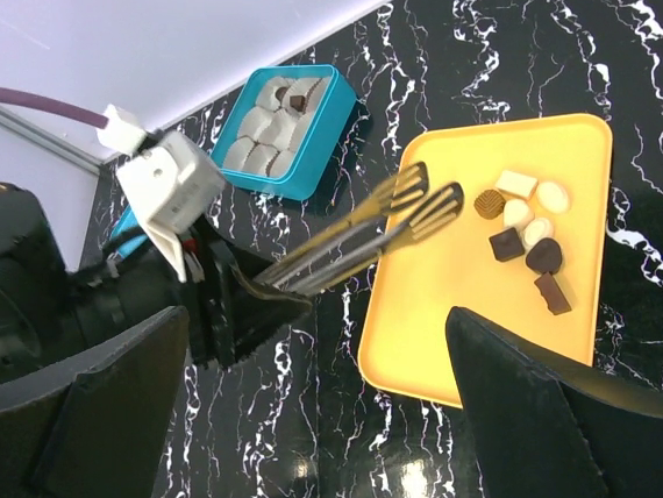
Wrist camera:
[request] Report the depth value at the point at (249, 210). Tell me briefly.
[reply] Roughly 70.1 cm from the viewpoint.
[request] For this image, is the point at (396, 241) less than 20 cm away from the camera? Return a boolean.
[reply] False
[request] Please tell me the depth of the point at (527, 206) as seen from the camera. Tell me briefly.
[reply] Its depth is about 45.3 cm.
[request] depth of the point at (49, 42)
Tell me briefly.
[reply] 78.1 cm or so.
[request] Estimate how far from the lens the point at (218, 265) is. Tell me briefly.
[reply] Around 26.5 cm.
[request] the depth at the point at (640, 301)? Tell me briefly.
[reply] Maybe 38.7 cm.
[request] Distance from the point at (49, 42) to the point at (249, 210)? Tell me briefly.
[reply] 47.9 cm
